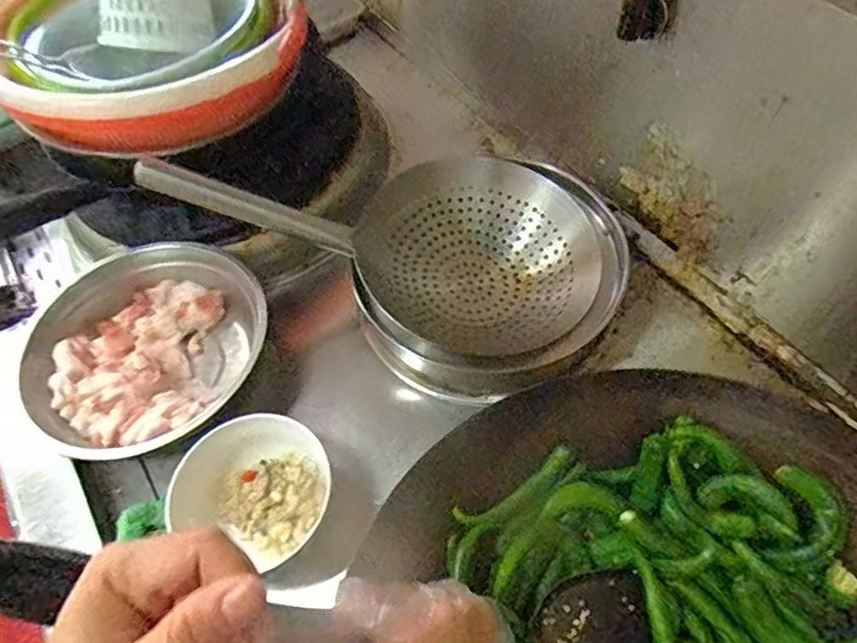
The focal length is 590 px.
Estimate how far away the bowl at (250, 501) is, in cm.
57.6
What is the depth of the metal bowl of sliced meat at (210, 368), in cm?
67.0
